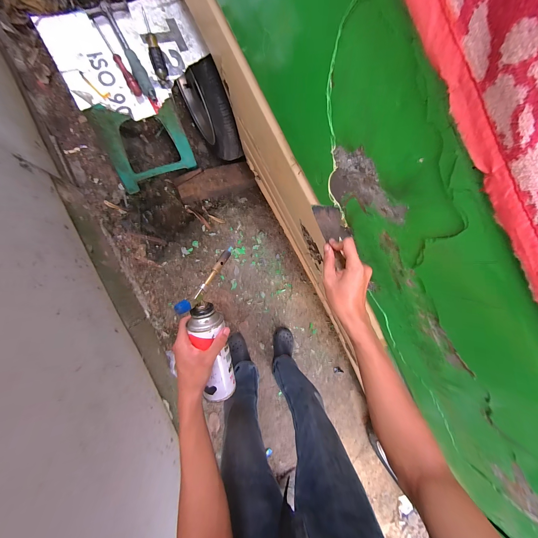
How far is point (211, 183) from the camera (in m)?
1.033
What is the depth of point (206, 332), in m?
0.367
